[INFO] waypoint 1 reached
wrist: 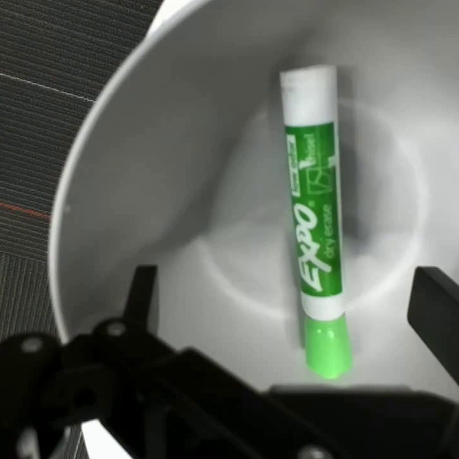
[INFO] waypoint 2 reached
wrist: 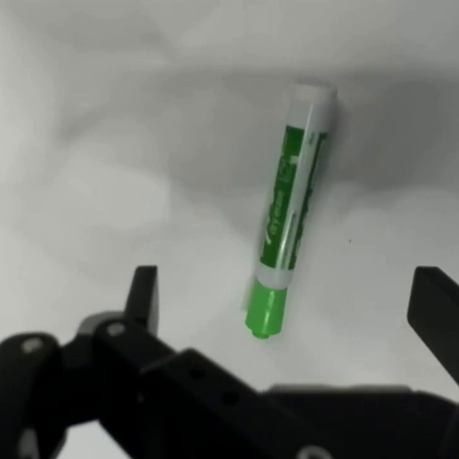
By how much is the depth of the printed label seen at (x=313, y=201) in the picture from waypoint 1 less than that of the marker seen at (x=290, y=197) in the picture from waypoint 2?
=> 5.1 cm
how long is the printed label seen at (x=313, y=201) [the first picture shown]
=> 6.3 cm
